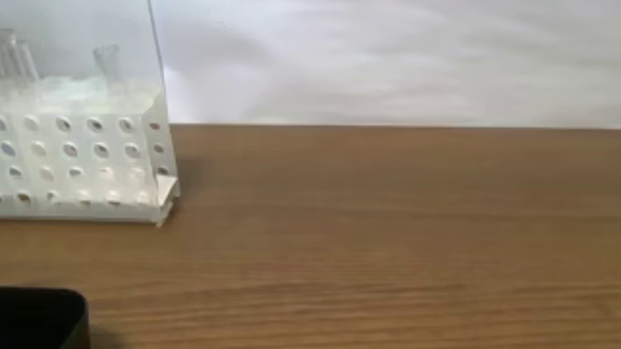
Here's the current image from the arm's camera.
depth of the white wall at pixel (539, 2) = 22.2 inches
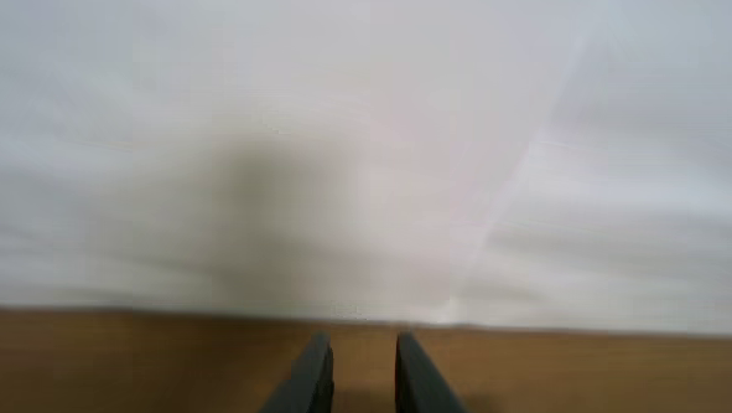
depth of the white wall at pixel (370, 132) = 11.7 inches
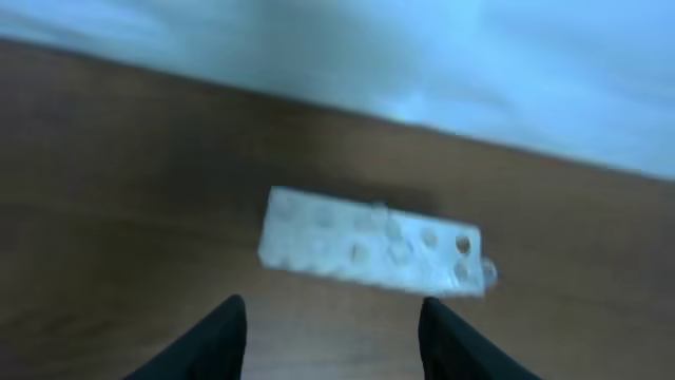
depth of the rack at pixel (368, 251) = 10.7 inches
